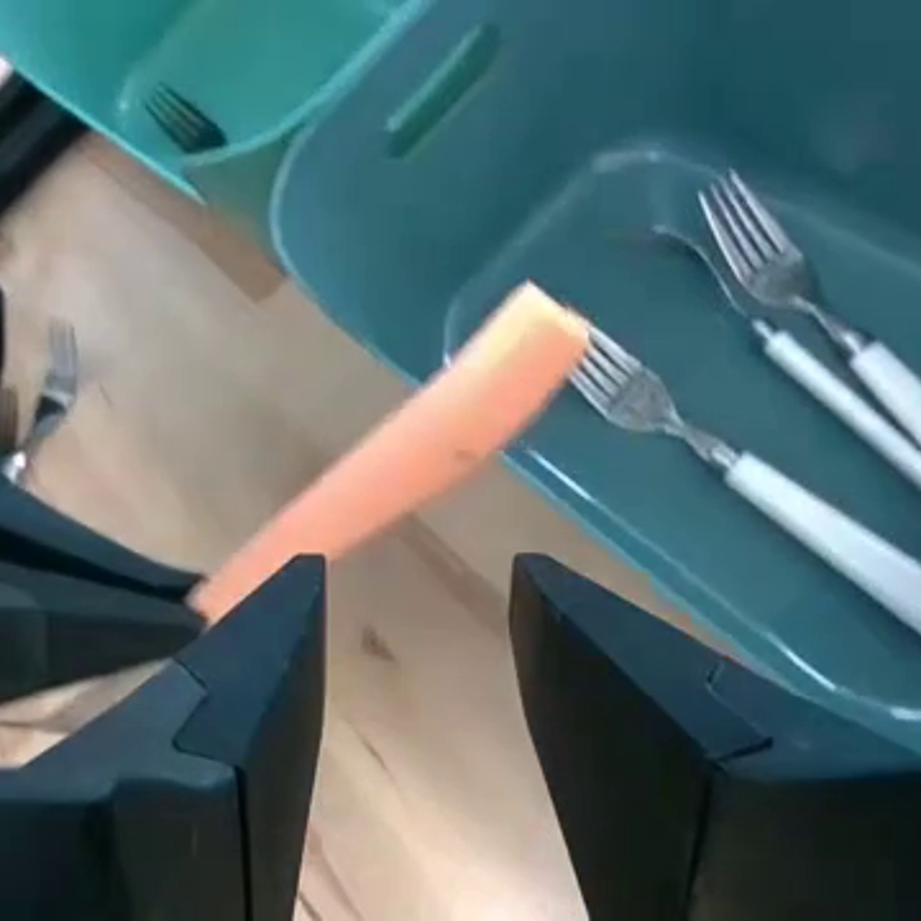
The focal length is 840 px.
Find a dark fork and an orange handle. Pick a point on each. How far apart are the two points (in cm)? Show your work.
Dark fork: at (190, 126), depth ≈ 47.4 cm
Orange handle: at (474, 408), depth ≈ 15.0 cm
Offset in the image plane ≈ 21.4 cm
Depth offset = 47.4 − 15.0 = 32.4 cm
Distance = √(offset in the image plane² + depth offset²) = √(21.4² + 32.4²) = 38.8 cm
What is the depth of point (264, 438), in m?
0.385
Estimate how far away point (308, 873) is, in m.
0.307
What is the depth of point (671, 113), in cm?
34.2
